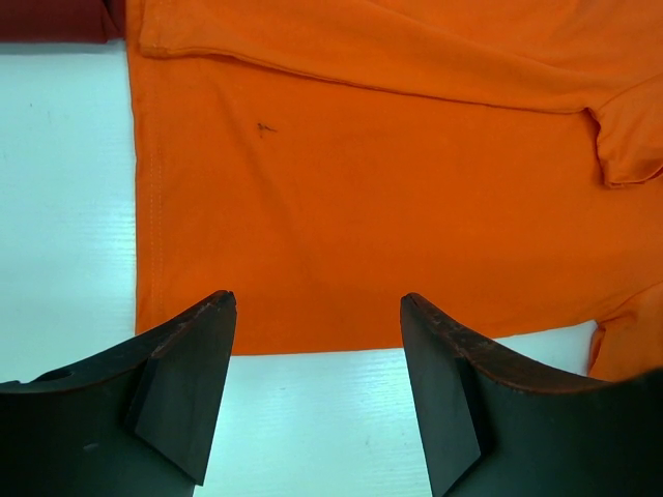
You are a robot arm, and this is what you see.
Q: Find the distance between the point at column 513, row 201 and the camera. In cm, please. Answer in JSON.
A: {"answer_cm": 34.5}
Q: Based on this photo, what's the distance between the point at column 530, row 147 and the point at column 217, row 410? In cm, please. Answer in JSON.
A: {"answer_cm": 33.3}
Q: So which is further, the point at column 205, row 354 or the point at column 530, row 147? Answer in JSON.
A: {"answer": "point at column 530, row 147"}
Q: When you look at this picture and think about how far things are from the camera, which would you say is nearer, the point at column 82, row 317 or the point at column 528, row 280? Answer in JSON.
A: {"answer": "point at column 82, row 317"}
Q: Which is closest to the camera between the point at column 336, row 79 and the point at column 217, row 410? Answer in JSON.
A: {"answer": "point at column 217, row 410"}
